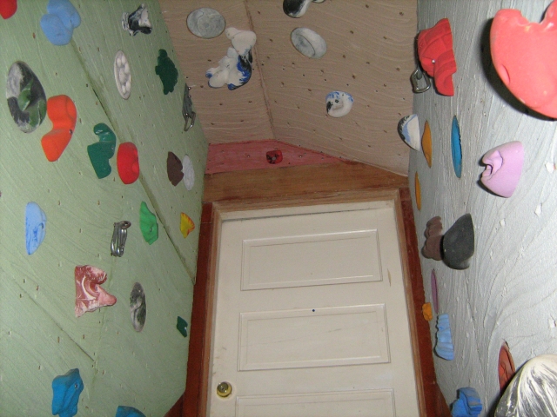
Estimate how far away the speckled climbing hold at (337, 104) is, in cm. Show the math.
Opposite edges: (325, 103), (353, 103)
Actual size ≈ 11.2 cm
Apparent size = 353 - 325 = 28 px
Focal length ≈ 490 px
Depth = focal length * actual size / apparent size = 490 * 11.2 / 28 = 196.0 cm
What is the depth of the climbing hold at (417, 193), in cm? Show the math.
Opposite edges: (416, 172), (419, 210)
Actual size ≈ 14.9 cm
Apparent size = sqrt((419 - 416)^2 + (210 - 172)^2) = 38 px
Depth = focal length * actual size / apparent size = 490 * 14.9 / 38 = 192.1 cm
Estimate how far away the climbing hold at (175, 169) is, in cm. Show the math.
Opposite edges: (171, 151), (175, 186)
Actual size ≈ 13.7 cm
Apparent size = sqrt((175 - 171)^2 + (186 - 151)^2) = 35 px
Depth = focal length * actual size / apparent size = 490 * 13.7 / 35 = 191.8 cm
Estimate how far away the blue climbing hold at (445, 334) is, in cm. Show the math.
Opposite edges: (444, 313), (444, 359)
Actual size ≈ 14.0 cm
Apparent size = 359 - 313 = 46 px
Depth = focal length * actual size / apparent size = 490 * 14.0 / 46 = 149.1 cm
